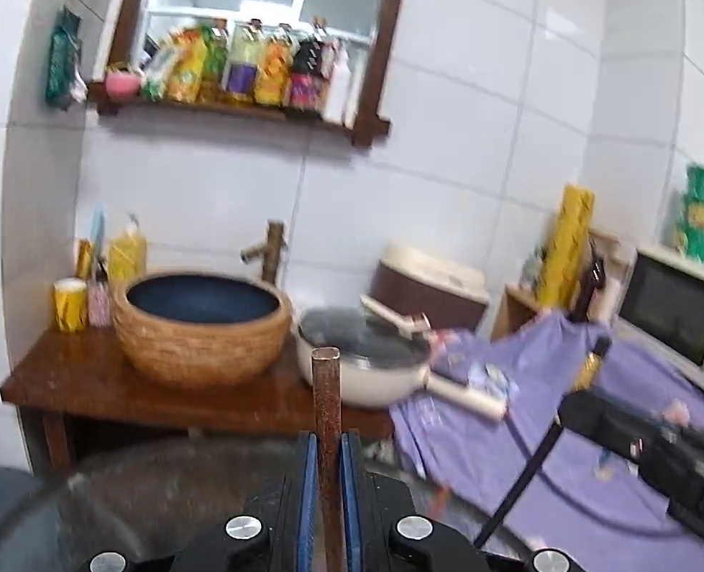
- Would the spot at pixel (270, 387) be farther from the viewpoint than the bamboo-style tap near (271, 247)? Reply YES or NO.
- NO
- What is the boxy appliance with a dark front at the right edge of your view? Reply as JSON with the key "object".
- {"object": "microwave"}
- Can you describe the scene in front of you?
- I'm looking at a tiled room with a round basin on a wooden counter, and a pale pan with a glass lid beside it. Bottles and colourful packets line a ledge above, and a purple cloth covers a surface on the right. My gripper is at the bottom of the view, holding a thin brown rod upright.
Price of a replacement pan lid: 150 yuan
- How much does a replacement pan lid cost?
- 150 yuan
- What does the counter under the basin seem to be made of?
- Dark reddish-brown wood
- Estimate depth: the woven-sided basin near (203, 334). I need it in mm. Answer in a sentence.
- I'd say 731 millimetres.
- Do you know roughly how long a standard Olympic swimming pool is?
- An Olympic swimming pool is 50 metres long.
